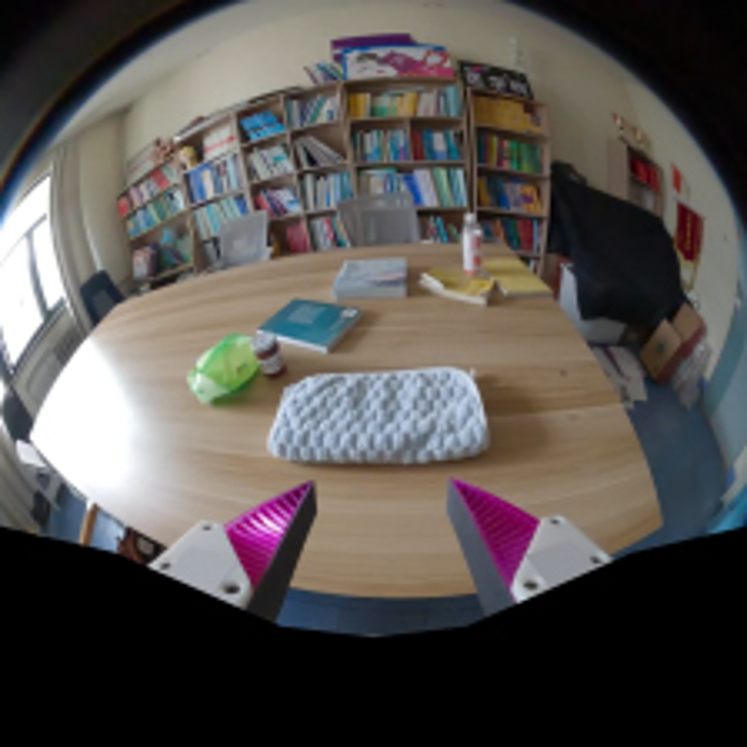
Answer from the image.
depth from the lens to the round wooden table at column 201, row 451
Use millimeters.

481 millimeters

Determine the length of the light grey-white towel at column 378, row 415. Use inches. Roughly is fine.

13 inches

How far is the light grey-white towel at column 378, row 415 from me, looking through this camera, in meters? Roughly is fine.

0.46 meters

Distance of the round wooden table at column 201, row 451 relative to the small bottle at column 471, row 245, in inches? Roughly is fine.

34 inches

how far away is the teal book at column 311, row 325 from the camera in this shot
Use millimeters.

716 millimeters

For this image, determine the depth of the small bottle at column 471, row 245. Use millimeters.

772 millimeters

